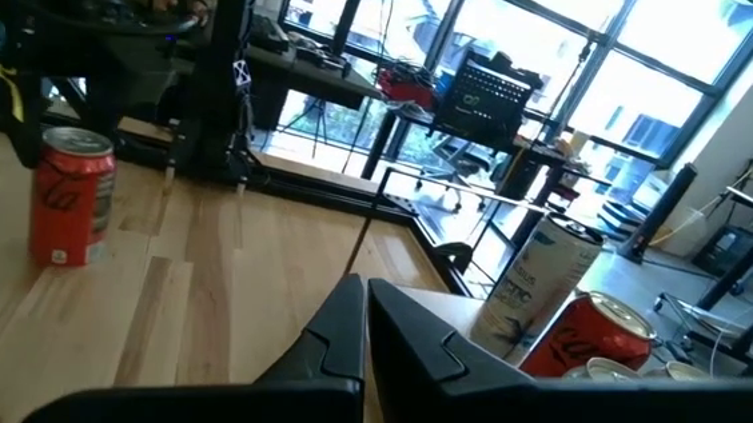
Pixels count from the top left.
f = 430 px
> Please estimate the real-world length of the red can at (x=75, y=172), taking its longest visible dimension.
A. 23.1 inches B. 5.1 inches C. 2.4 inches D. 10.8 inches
B. 5.1 inches
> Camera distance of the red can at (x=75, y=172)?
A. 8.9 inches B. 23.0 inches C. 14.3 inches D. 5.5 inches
C. 14.3 inches
